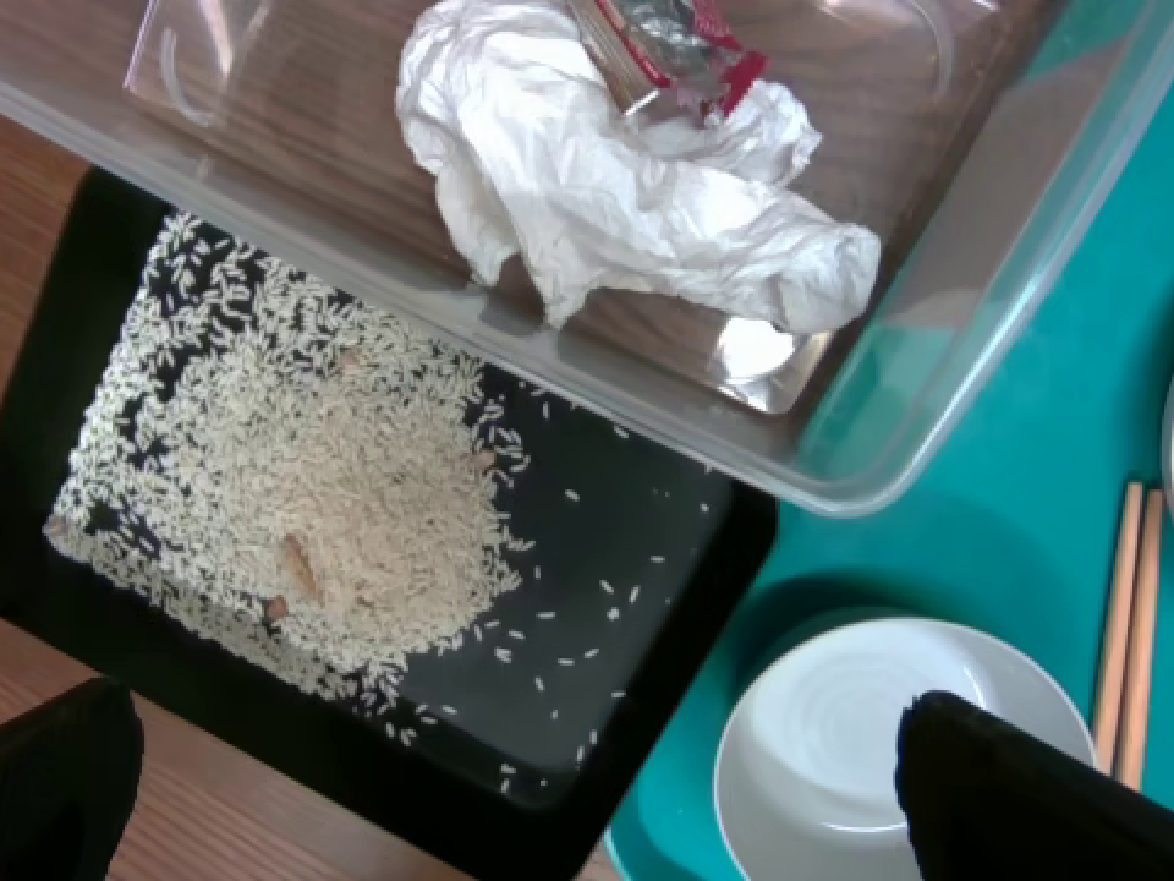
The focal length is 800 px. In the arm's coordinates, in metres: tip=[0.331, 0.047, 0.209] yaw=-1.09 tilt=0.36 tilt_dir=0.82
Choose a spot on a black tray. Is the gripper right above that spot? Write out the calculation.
Black tray: at (524, 833)
Going straight down, the gripper lands at: (591, 464)
Error right in the image ≈ -0.023 m
Error up in the image ≈ -0.153 m
Image right, in the arm's axes = (cos(yaw), sin(yaw)) = (cos(-1.09), sin(-1.09)) = (0.462, -0.887)
Image up, in the arm's axes = (-sin(yaw), cos(yaw)) = (0.887, 0.462)
Move = error right × image right + error up × image up = -0.023 × (0.462, -0.887) + (-0.153) × (0.887, 0.462) = (-0.146, -0.050) m
Target = tip + move = (0.331, 0.047) + (-0.146, -0.050) = (0.185, -0.003) m
Distance to move = √((-0.146)² + (-0.050)²) = 0.154 m
Lined up (within 0.02 m)? 0.154 ≥ 0.02, so no
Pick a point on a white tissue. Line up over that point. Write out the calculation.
White tissue: at (654, 209)
Going straight down, the gripper lands at: (591, 464)
Error right in the image ≈ 0.020 m
Error up in the image ≈ 0.086 m
Image right, in the arm's axes = (cos(yaw), sin(yaw)) = (cos(-1.09), sin(-1.09)) = (0.462, -0.887)
Image up, in the arm's axes = (-sin(yaw), cos(yaw)) = (0.887, 0.462)
Move = error right × image right + error up × image up = 0.020 × (0.462, -0.887) + 0.086 × (0.887, 0.462) = (0.086, 0.022) m
Target = tip + move = (0.331, 0.047) + (0.086, 0.022) = (0.417, 0.069) m
Distance to move = √(0.086² + 0.022²) = 0.089 m
Lined up before the move (within 0.02 m)? 0.089 ≥ 0.02, so no
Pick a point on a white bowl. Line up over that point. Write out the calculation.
White bowl: at (810, 821)
Going straight down, the gripper lands at: (591, 464)
Error right in the image ≈ 0.090 m
Error up in the image ≈ -0.139 m
Image right, in the arm's axes = (cos(yaw), sin(yaw)) = (cos(-1.09), sin(-1.09)) = (0.462, -0.887)
Image up, in the arm's axes = (-sin(yaw), cos(yaw)) = (0.887, 0.462)
Move = error right × image right + error up × image up = 0.090 × (0.462, -0.887) + (-0.139) × (0.887, 0.462) = (-0.082, -0.144) m
Target = tip + move = (0.331, 0.047) + (-0.082, -0.144) = (0.249, -0.097) m
Distance to move = √((-0.082)² + (-0.144)²) = 0.166 m
Lined up before the move (within 0.02 m)? 0.166 ≥ 0.02, so no
